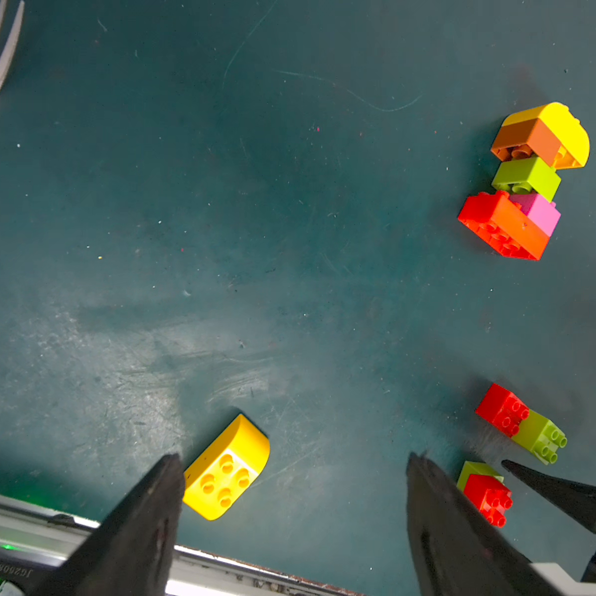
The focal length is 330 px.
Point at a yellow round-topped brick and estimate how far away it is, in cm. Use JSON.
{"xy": [225, 470], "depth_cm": 21.3}
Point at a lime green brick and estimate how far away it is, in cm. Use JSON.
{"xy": [523, 177], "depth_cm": 24.0}
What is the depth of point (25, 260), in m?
0.178
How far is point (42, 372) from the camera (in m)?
0.189
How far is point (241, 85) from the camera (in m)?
0.199
